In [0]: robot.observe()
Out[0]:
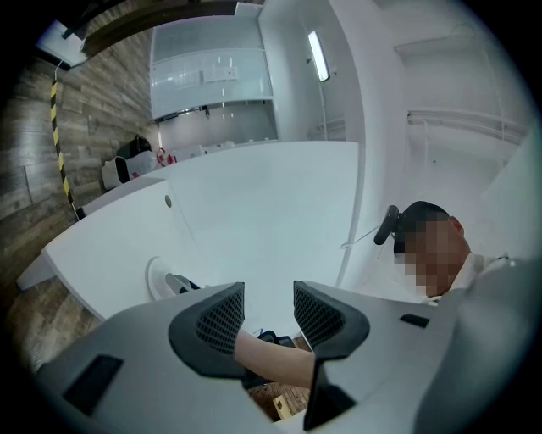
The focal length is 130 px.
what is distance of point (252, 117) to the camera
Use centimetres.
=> about 234.1 centimetres
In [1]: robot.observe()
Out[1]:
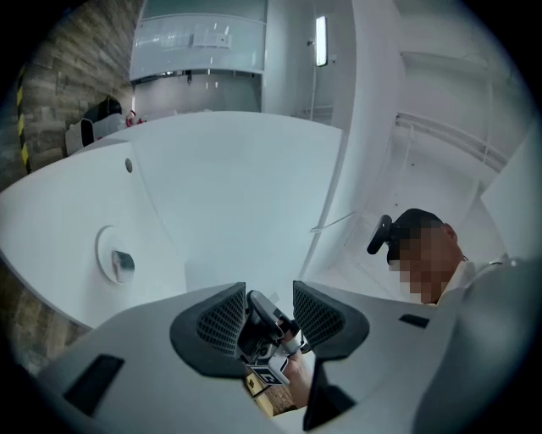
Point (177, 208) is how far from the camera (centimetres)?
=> about 65.0 centimetres
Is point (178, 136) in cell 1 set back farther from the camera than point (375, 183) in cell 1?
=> no
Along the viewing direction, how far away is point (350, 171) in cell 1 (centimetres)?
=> about 121.2 centimetres
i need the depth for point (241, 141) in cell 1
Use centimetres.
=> about 64.3 centimetres
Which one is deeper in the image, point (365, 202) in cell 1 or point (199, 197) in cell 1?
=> point (365, 202) in cell 1
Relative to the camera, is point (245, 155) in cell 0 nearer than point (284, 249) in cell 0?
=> yes
